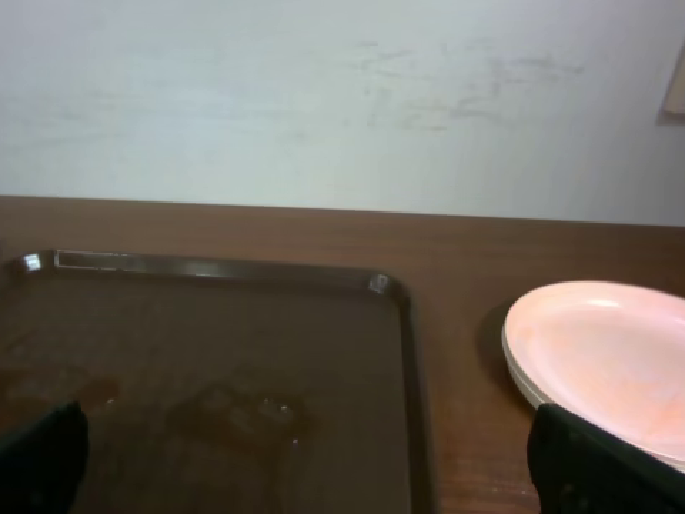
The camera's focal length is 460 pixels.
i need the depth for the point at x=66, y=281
Roughly 438 millimeters
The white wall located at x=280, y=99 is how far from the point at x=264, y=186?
Roughly 117 millimeters
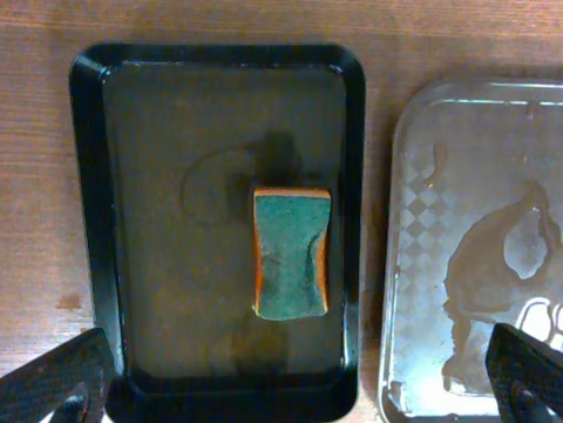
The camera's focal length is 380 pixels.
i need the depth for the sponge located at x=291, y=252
Roughly 278 millimeters
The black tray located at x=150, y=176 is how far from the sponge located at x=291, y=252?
Roughly 121 millimeters
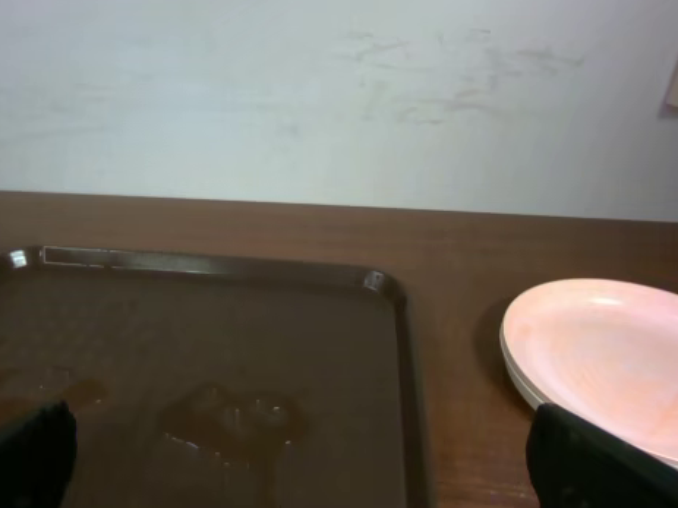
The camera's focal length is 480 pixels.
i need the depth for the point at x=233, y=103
Roughly 571 millimeters
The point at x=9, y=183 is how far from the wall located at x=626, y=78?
Roughly 790 millimeters
